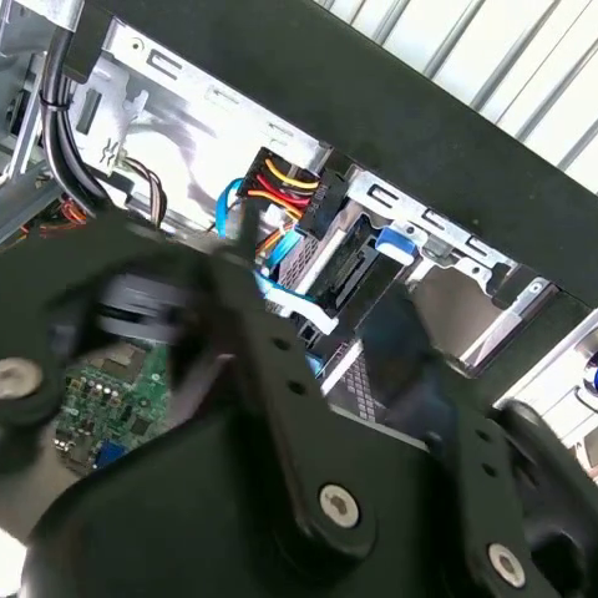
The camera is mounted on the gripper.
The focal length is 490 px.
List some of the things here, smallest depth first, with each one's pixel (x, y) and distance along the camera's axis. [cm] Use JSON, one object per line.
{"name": "blue flat cable", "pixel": [272, 292], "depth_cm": 21.4}
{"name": "black cable bundle", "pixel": [66, 166], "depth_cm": 23.6}
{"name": "blue flat cable", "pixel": [292, 238], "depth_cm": 29.4}
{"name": "green circuit board", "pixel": [116, 399], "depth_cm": 44.5}

